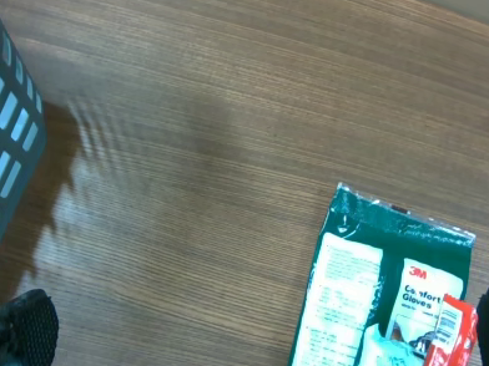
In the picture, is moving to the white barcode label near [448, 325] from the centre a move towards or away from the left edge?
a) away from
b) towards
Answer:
a
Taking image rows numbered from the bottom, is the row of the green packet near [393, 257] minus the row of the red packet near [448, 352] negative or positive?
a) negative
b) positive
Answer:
b
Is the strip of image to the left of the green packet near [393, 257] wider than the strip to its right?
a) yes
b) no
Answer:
a
